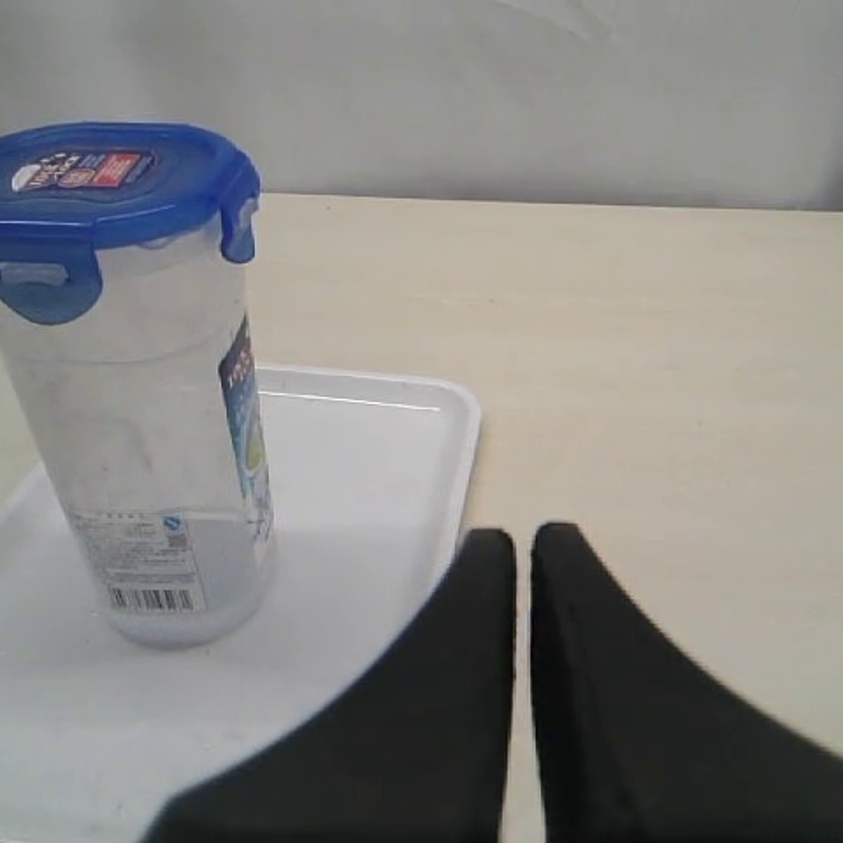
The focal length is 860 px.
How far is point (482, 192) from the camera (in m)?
0.71
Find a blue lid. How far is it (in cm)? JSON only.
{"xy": [39, 197], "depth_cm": 23.7}
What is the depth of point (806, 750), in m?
0.06
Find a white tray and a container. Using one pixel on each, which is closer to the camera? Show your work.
White tray: pixel (69, 727), depth ≈ 31.3 cm
Container: pixel (100, 241), depth ≈ 22.7 cm
Depths: 22.7 < 31.3
Closer to the camera: container
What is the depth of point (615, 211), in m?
0.70
